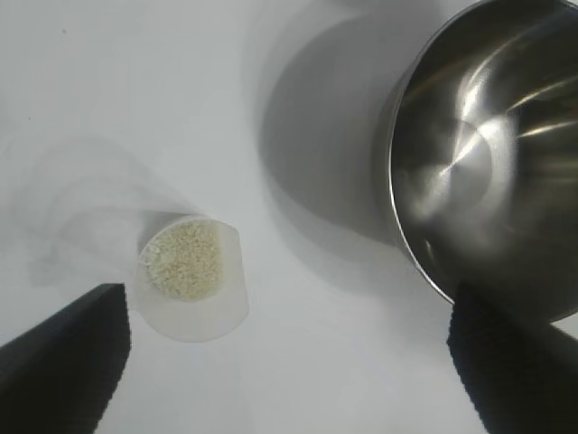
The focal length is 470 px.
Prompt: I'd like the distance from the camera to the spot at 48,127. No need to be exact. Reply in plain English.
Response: The camera sees the spot at 48,127 at a depth of 12in.

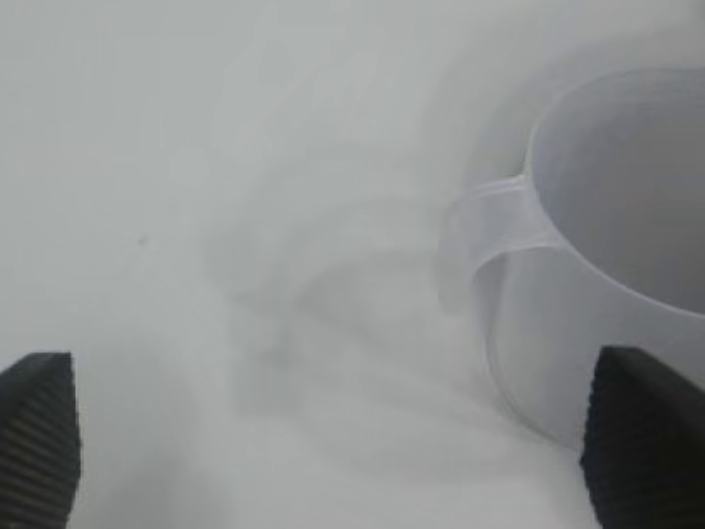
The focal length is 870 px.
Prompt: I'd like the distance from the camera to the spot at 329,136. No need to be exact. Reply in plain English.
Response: The camera sees the spot at 329,136 at a depth of 12in.

